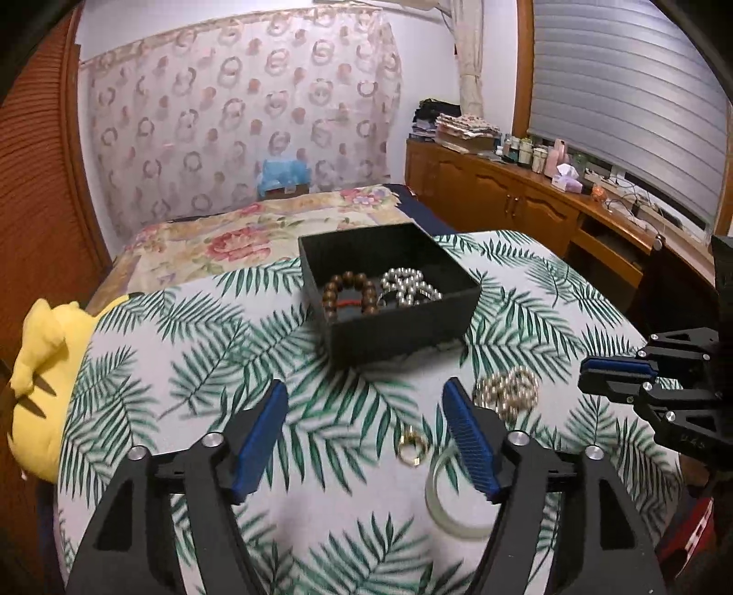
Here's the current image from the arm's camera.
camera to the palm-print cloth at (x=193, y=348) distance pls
~22.9 centimeters
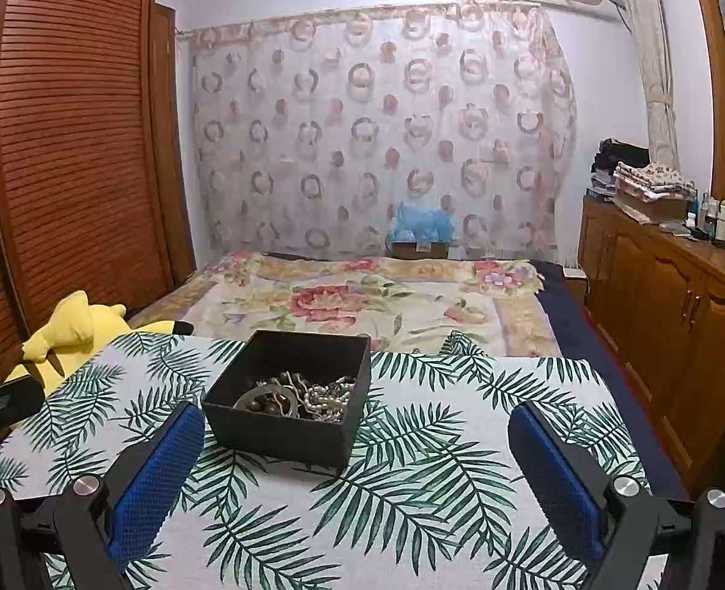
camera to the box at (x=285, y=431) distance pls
~28.7 centimeters
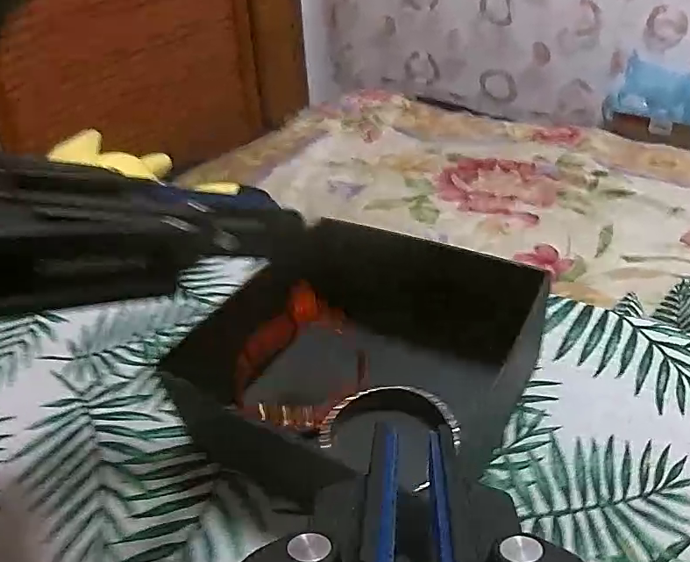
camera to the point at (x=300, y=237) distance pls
~20.2 centimeters
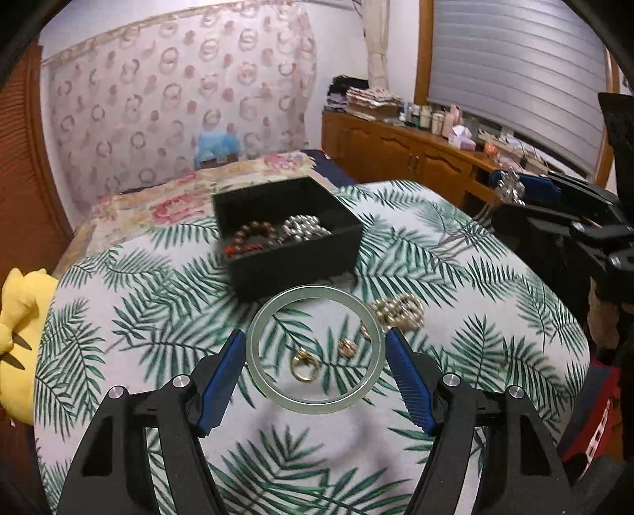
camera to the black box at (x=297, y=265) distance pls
~21.5 centimeters
